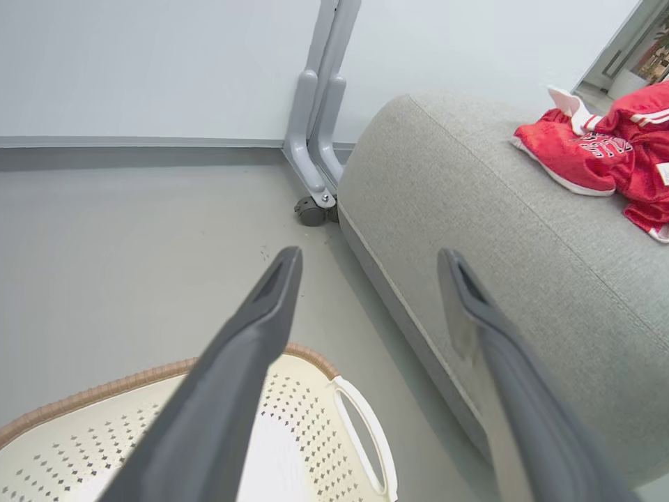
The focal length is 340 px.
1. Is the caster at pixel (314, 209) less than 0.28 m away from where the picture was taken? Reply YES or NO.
NO
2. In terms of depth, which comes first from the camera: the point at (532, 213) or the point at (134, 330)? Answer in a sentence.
The point at (532, 213) and the point at (134, 330) differ in depth, and the closer of them is the point at (532, 213).
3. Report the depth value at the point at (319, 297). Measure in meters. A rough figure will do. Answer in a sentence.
Looking through the camera, the point at (319, 297) is about 0.60 m away.
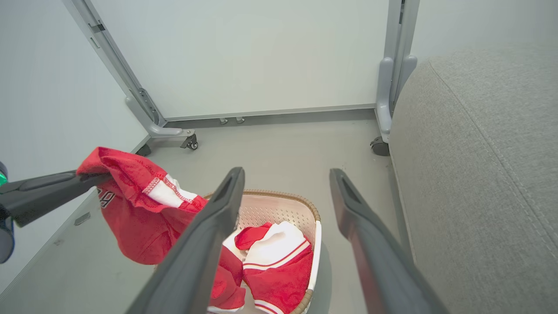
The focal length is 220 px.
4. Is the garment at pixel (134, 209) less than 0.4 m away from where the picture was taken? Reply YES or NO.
YES
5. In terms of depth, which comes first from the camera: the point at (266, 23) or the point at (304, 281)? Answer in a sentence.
The point at (266, 23) and the point at (304, 281) differ in depth, and the closer of them is the point at (304, 281).
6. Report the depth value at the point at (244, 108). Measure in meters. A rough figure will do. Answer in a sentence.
Looking through the camera, the point at (244, 108) is about 0.90 m away.
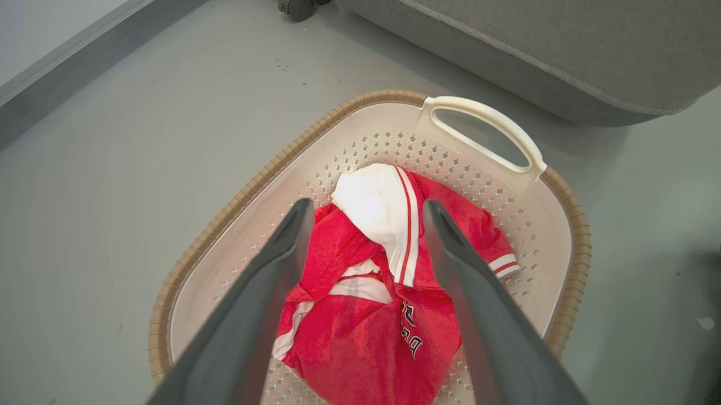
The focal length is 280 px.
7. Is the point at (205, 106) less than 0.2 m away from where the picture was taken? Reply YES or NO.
NO
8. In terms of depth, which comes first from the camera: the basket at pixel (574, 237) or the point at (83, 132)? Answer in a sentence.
The basket at pixel (574, 237) and the point at (83, 132) differ in depth, and the closer of them is the basket at pixel (574, 237).
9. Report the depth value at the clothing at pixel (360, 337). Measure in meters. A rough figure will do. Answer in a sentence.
Looking through the camera, the clothing at pixel (360, 337) is about 0.25 m away.
